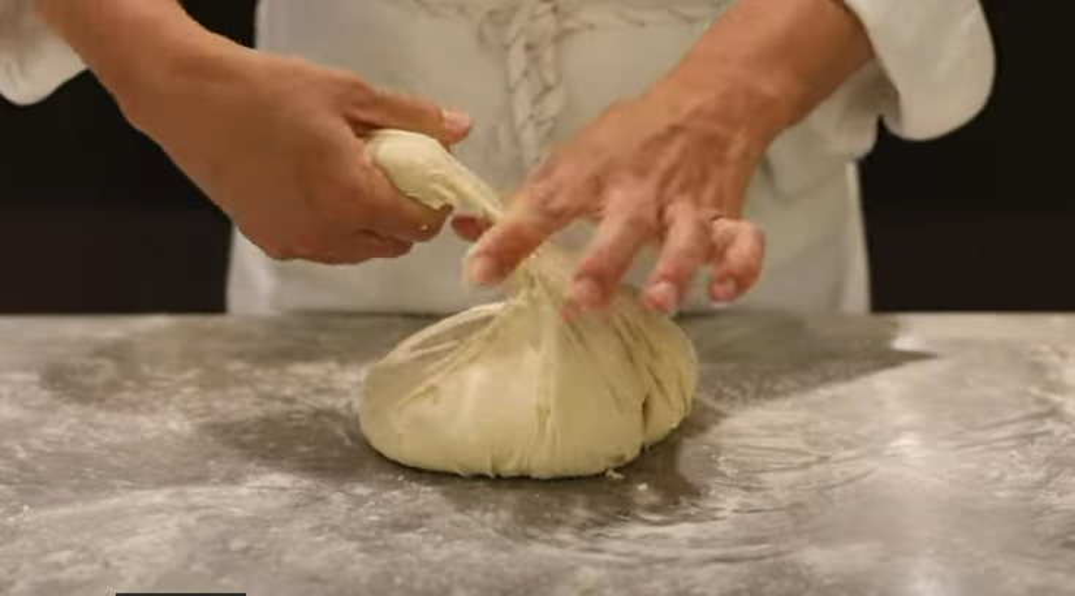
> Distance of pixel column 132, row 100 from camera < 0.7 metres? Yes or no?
no
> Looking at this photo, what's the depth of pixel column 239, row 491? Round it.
1.3 metres
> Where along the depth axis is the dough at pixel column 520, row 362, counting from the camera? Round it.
1.3 metres
